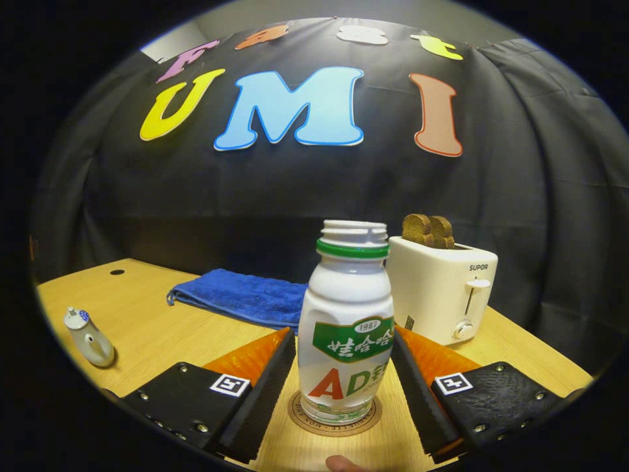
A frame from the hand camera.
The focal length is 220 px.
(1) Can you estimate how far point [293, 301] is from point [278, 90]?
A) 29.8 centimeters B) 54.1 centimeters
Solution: B
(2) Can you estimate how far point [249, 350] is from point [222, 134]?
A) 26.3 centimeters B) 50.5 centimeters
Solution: B
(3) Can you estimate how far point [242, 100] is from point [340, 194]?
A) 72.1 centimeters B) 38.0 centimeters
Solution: B
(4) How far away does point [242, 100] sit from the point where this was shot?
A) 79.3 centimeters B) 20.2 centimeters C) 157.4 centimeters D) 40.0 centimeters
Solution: D
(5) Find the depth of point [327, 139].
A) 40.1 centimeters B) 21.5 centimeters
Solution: A
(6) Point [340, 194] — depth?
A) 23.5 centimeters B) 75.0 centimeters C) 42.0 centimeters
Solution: C
